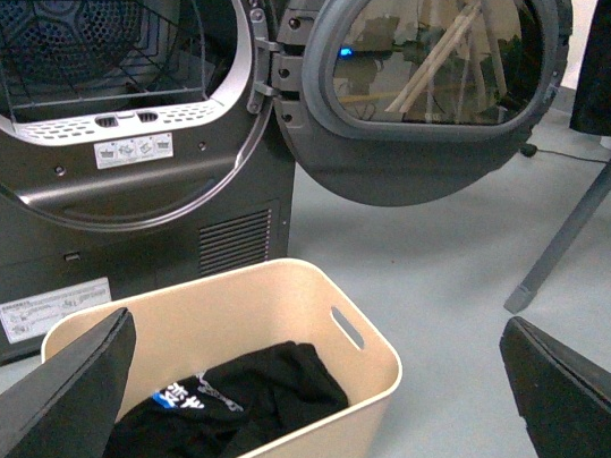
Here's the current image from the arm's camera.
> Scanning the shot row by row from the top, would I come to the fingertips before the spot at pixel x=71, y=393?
Yes.
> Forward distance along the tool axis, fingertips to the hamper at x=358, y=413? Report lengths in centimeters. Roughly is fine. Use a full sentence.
Measured along the approach axis, the fingertips are short of the hamper at x=358, y=413 by 22 centimeters.
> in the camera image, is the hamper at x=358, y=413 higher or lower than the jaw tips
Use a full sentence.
In the camera image, the hamper at x=358, y=413 appears lower than the jaw tips.
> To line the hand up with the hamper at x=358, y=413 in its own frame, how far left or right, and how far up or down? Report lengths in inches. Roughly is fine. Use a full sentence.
The sideways and vertical offset from the gripper's axis to the hamper at x=358, y=413 is 3 inches to the right and 12 inches down.
